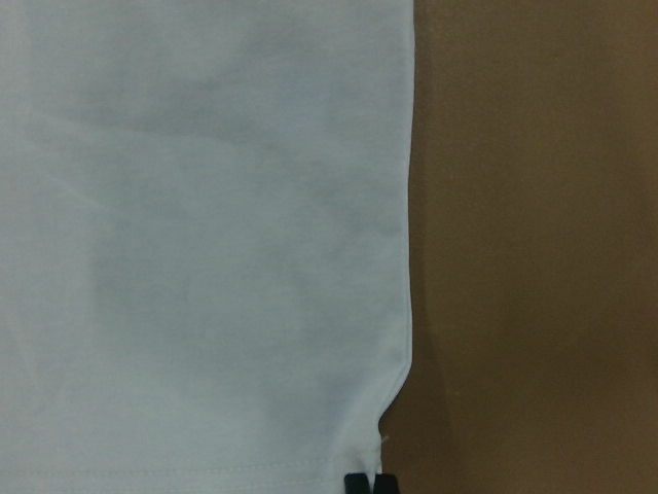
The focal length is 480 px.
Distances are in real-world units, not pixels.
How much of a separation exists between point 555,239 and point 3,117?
0.213 meters

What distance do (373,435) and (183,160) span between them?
0.407 ft

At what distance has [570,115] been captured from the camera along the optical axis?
0.174 m

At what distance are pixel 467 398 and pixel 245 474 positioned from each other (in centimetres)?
8.7

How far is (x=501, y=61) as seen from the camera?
17.5 cm

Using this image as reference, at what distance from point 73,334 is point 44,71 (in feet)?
0.331

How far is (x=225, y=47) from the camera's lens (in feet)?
0.586

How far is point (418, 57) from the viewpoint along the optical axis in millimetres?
176

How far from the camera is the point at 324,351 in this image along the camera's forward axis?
6.89 inches

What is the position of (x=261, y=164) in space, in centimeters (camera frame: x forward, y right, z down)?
(17.7, -2.6, -3.0)

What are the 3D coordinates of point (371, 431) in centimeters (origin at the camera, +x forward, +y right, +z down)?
(17.4, 1.5, 6.8)

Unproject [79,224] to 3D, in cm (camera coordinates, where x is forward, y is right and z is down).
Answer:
(17.9, -9.5, -0.8)

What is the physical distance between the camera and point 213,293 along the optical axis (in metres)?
0.177

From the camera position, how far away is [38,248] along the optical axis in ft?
0.590

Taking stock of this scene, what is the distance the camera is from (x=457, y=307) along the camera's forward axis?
174 millimetres

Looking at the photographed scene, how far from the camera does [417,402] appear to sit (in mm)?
174

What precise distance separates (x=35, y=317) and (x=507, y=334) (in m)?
0.176

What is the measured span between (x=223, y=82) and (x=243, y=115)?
15mm
